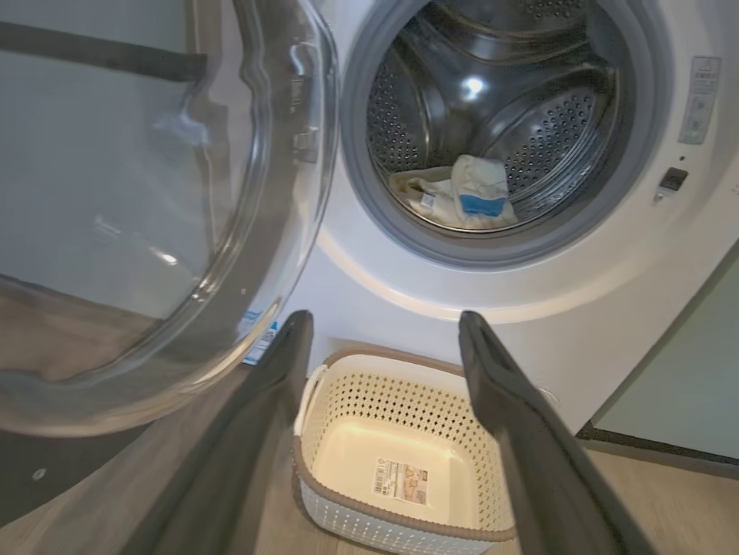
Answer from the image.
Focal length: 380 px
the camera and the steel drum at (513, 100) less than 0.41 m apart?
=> nope
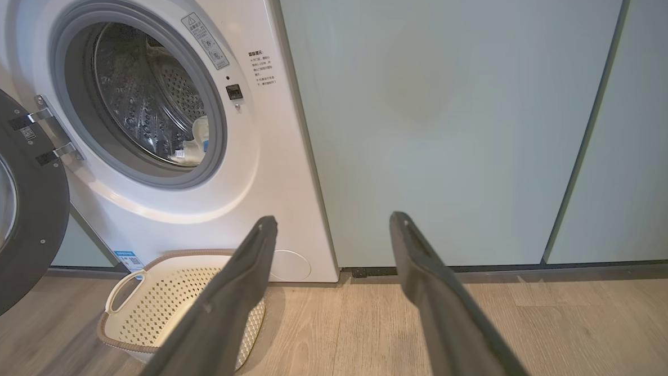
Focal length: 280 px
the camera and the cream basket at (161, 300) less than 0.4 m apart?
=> nope
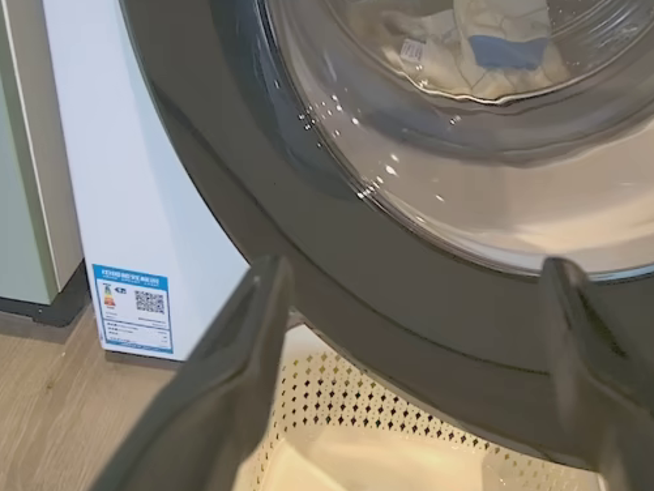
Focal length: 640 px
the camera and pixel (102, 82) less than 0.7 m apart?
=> yep
